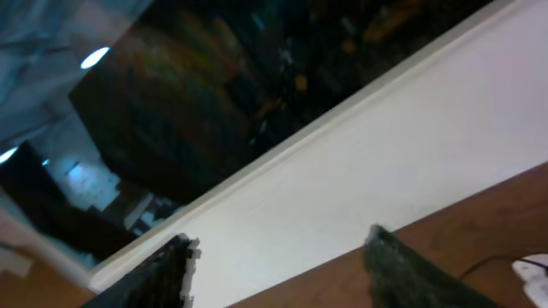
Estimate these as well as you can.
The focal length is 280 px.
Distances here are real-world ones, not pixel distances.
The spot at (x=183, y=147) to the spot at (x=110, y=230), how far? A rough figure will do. 46 cm
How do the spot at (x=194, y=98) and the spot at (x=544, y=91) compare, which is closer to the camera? the spot at (x=544, y=91)
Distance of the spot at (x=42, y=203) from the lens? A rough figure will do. 98 cm
